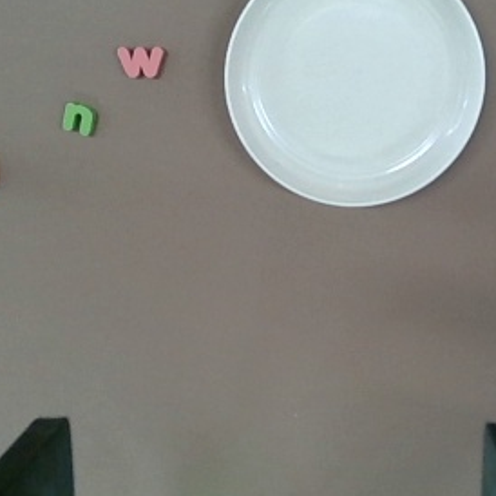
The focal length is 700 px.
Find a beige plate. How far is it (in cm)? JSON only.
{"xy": [355, 75], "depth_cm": 55.5}
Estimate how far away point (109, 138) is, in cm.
58.1
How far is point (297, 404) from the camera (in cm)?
64.4
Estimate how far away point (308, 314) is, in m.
0.619
